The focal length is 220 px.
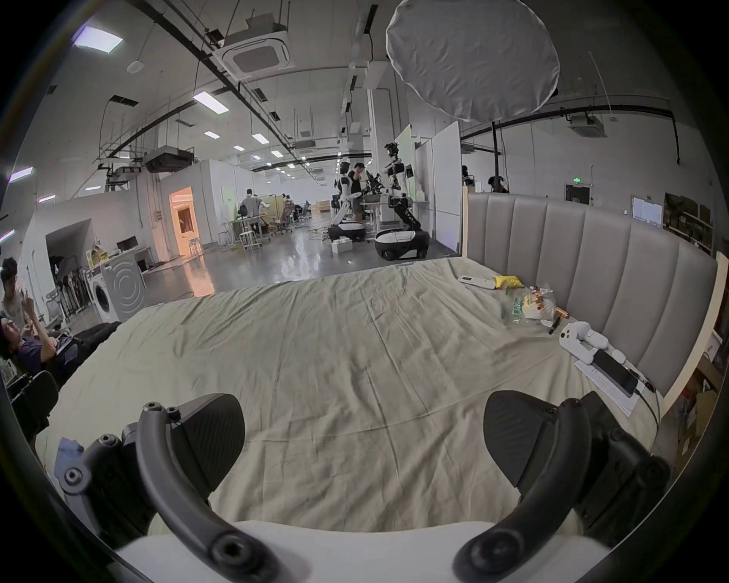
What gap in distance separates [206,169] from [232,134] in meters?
1.499

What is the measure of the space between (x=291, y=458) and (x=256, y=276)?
3.068m

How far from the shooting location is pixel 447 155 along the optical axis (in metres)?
2.367

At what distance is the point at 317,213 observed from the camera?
20.859ft

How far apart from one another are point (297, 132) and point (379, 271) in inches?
305.87

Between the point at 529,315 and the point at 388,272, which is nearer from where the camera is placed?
the point at 529,315

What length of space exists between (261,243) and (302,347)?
5357mm

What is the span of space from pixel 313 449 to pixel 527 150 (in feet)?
28.687

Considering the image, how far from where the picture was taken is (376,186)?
242.6cm

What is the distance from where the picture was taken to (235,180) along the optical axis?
5833 mm

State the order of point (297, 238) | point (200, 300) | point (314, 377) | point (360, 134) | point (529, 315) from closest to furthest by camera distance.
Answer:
point (314, 377)
point (529, 315)
point (200, 300)
point (297, 238)
point (360, 134)

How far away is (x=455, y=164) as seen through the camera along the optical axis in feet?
7.273

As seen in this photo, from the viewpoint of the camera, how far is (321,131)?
6.031 metres

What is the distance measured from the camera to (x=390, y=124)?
15.279ft

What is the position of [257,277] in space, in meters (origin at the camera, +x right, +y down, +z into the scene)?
(-1.555, -0.209, 2.889)

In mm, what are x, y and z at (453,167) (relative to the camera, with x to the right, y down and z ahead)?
(1123, -1573, 2292)

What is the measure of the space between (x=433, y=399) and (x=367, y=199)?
3.893m

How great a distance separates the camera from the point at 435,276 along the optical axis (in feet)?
2.829

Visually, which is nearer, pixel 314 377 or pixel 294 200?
pixel 314 377

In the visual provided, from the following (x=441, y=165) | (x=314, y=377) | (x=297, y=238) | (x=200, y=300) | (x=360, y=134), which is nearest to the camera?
(x=314, y=377)

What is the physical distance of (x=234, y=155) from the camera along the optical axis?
559.1 centimetres

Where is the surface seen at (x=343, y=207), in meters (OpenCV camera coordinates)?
(-0.392, -1.569, 3.809)
